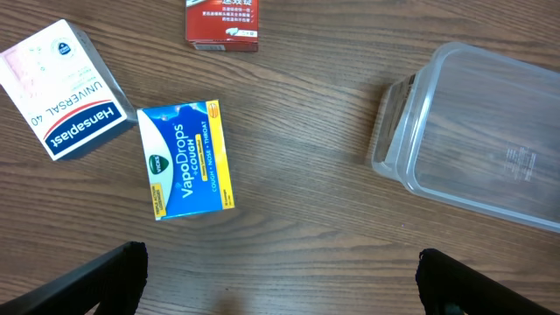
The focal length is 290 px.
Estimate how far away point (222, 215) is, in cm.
31.8
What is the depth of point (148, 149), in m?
0.277
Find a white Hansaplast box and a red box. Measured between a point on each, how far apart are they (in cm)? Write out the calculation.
White Hansaplast box: pixel (60, 92), depth ≈ 26.0 cm
Red box: pixel (222, 21), depth ≈ 27.7 cm
Offset across the image ≈ 16.4 cm
Depth offset = 27.7 − 26.0 = 1.7 cm
Distance = √(offset across the image² + depth offset²) = √(16.4² + 1.7²) = 16.5 cm
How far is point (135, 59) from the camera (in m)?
0.301
